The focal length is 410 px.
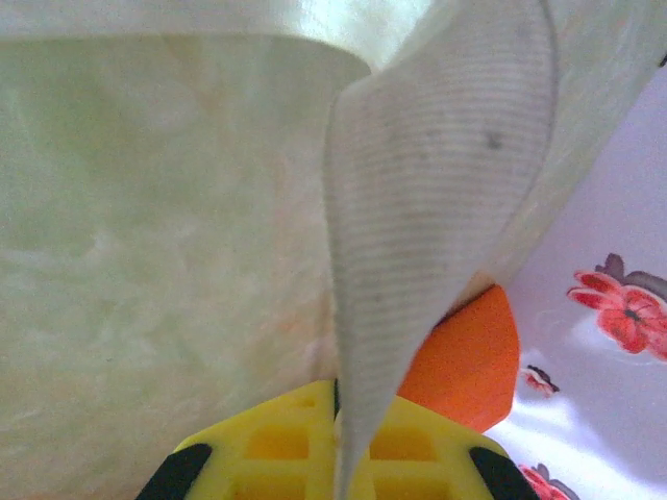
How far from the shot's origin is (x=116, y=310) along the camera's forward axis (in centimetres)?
12.6

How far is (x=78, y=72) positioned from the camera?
80 mm

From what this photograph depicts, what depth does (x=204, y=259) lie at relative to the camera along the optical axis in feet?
0.447

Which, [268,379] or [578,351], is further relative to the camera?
[578,351]

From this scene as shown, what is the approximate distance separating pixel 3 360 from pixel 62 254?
3.8 cm

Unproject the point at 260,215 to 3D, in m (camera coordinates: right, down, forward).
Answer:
(-0.025, -0.012, 0.139)

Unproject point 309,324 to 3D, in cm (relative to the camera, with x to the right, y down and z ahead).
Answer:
(-1.3, 4.0, 21.7)

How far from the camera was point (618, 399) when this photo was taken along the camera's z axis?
0.436 metres

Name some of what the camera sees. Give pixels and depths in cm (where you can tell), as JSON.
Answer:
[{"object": "ribbon", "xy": [438, 208]}, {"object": "paper", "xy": [469, 354], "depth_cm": 37.3}]

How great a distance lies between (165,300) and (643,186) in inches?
15.35

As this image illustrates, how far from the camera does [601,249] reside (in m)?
0.392

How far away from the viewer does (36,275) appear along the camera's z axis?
10.2 centimetres

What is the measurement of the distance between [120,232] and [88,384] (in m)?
0.065

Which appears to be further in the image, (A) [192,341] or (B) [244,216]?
(A) [192,341]

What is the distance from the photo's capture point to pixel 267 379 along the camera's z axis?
0.751 ft

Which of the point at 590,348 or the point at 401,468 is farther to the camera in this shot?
the point at 590,348

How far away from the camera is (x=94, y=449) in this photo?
0.167 meters

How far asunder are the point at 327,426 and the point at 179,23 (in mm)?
85
